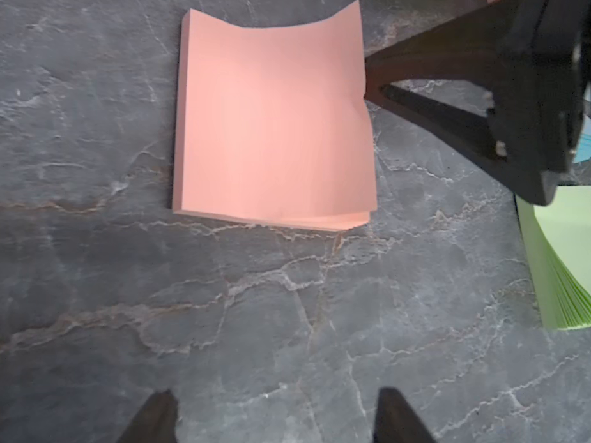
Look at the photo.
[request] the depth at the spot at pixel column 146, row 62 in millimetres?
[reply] ~156 millimetres
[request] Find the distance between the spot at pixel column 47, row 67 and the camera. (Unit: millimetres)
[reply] ~136 millimetres
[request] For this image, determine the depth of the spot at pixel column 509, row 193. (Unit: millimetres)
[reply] ~267 millimetres
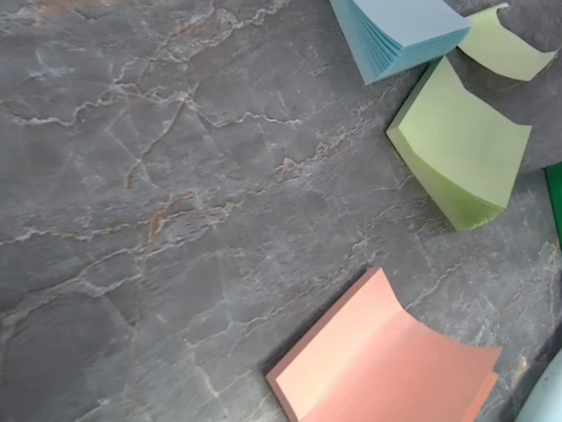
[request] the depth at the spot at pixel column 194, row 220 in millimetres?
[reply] ~186 millimetres
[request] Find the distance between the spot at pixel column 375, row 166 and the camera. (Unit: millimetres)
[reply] ~246 millimetres
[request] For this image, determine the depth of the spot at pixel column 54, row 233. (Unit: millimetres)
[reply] ~159 millimetres
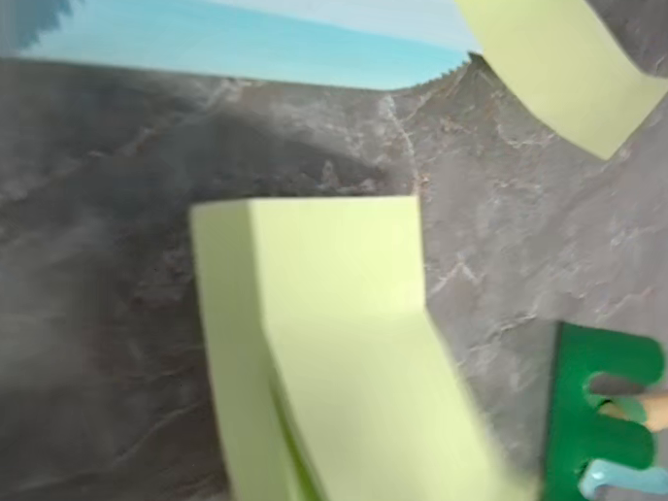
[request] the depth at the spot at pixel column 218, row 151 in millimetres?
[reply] ~127 millimetres
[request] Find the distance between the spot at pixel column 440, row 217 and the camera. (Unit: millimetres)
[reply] ~177 millimetres
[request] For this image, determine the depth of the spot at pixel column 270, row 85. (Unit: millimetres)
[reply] ~134 millimetres
